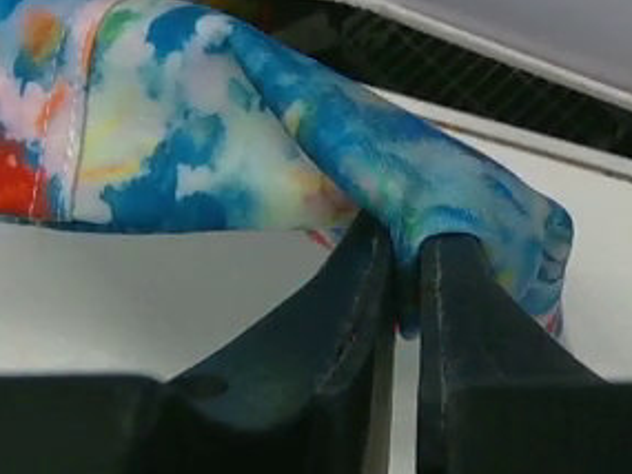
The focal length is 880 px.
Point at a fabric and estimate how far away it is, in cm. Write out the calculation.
Location: (65, 102)
Edges: (133, 230), (171, 1)
Size in pixels = √((171 − 133)² + (230 − 1)²) = 232 px
Real size ≈ 3.9 cm
Depth = focal length × real size / size in pixels = 880 × 3.9 / 232 = 14.8 cm
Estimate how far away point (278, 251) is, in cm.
51.4
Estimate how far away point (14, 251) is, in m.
0.52
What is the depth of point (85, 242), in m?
0.52
